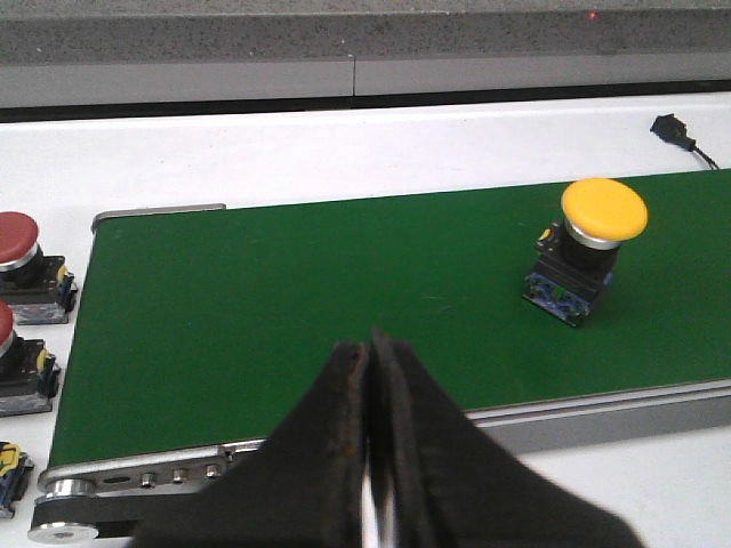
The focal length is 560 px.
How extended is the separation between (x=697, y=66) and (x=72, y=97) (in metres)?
0.592

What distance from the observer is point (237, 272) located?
1.054 ft

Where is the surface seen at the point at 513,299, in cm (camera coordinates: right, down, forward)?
(8.2, 2.9, 31.5)

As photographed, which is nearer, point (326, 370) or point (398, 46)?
point (326, 370)

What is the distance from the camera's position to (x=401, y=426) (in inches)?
3.14

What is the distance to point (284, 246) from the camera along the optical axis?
335mm

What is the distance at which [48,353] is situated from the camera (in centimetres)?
33.1

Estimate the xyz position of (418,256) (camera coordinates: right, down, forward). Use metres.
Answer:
(0.031, 0.005, 0.334)

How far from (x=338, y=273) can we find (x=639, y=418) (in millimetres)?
182

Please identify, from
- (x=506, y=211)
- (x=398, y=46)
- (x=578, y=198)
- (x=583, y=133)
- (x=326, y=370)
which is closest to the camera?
(x=326, y=370)

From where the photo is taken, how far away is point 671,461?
32.7cm

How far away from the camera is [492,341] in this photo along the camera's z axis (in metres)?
0.297

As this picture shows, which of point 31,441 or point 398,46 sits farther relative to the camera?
point 398,46

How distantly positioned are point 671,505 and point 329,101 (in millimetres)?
413

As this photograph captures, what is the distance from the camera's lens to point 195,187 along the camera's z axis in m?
0.455

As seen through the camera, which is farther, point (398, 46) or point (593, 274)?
point (398, 46)

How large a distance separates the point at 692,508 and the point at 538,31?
378 mm

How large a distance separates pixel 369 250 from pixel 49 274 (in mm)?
199

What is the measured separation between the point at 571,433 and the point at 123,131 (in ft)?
1.393

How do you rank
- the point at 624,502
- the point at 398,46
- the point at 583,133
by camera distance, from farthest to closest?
the point at 583,133
the point at 398,46
the point at 624,502

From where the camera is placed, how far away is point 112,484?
0.253 m

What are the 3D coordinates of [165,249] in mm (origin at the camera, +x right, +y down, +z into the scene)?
(-118, 0, 329)

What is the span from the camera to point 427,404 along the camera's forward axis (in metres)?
0.083
